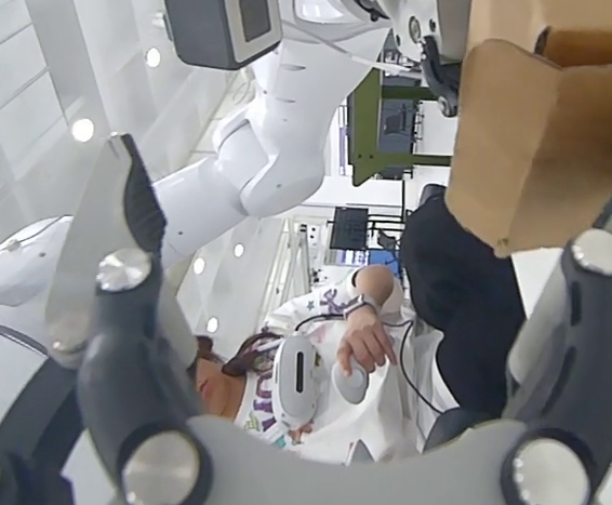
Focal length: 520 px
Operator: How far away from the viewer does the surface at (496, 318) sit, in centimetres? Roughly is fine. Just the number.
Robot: 77
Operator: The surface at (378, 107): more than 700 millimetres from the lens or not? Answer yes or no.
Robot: yes
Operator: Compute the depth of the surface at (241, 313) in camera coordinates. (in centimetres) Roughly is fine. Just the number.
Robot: 609
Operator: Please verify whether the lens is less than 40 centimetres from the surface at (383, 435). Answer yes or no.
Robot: no
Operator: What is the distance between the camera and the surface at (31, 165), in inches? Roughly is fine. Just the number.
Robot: 195
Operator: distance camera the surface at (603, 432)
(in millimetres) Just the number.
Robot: 64
